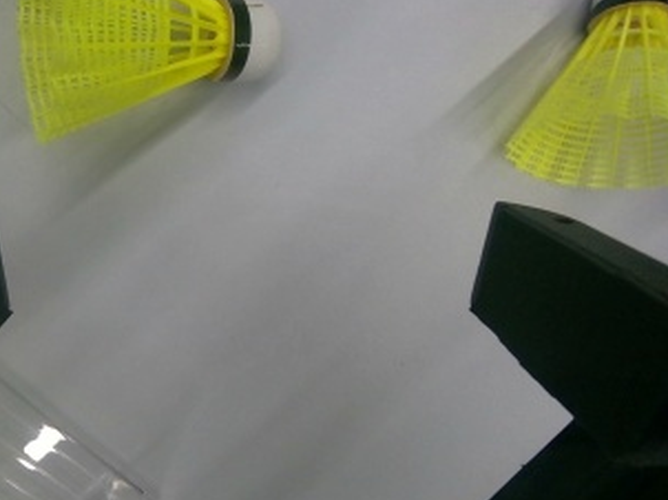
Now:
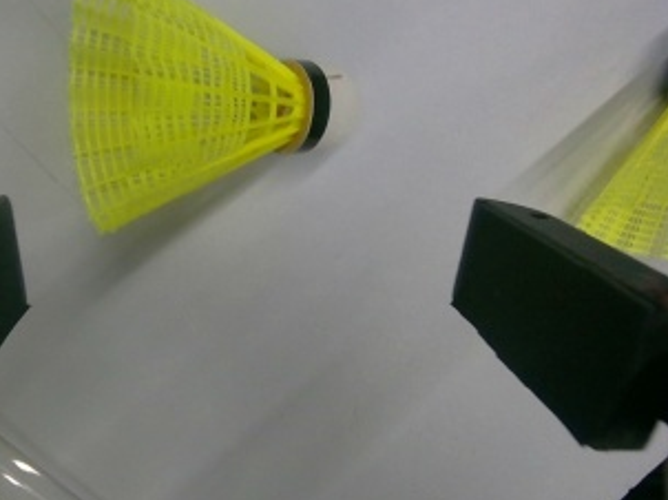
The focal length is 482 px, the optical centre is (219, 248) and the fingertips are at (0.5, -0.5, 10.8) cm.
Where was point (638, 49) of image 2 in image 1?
out of view
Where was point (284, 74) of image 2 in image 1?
[205, 0]
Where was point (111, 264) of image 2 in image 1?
[68, 188]
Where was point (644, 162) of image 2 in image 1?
[567, 93]
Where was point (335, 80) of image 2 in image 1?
[255, 8]
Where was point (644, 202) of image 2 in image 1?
[570, 134]
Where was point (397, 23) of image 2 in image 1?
out of view
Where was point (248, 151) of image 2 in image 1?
[175, 71]
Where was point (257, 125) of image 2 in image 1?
[178, 44]
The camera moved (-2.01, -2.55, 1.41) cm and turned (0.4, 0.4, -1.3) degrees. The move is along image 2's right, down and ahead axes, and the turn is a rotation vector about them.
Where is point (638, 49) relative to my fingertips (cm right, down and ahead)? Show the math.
In image 1: out of view, so can't triangulate
Estimated depth: about 18.1 cm
Right of the camera: about 15.9 cm
Down from the camera: about -7.5 cm
From the fingertips = (right, down, depth) - fingertips = (15.9, -7.5, 18.1) - (0.5, -0.5, 10.8) = (15.4, -7.0, 7.3) cm
Between the fingers? no
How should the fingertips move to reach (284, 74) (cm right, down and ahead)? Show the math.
In image 1: (205, 0)
Lens distortion: small
Corrected for the turn = (205, 0) rotated by (-0.4, -0.4, 1.3) degrees = (207, 4)
Shift in x = 207 - 284 = -77 px
Pixels from centre = 207 - 219 = -12 px
Depth = (focal length * move right - pixels from centre * move ahead) / shift = (482 * (-2.01) - (-12) * 1.41) / (-77) = (-968.82 - (-16.92)) / (-77) = -951.9 / (-77) = 12.4 cm
Right of the camera = (x - centre x) * depth / focal length = (284 - 219) * 12.4 / 482 = 1.7 cm
Down from the camera = (y - centre y) * depth / focal length = (74 - 248) * 12.4 / 482 = -4.5 cm
From the fingertips = (right, down, depth) - fingertips = (1.7, -4.5, 12.4) - (0.5, -0.5, 10.8) = (1.2, -4.0, 1.6) cm
Between the fingers? no
